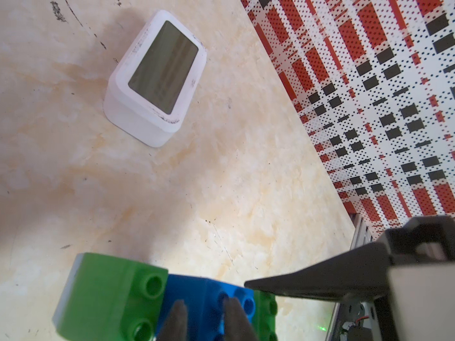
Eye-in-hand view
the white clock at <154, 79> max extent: 140mm
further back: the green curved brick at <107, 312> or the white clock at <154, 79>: the white clock
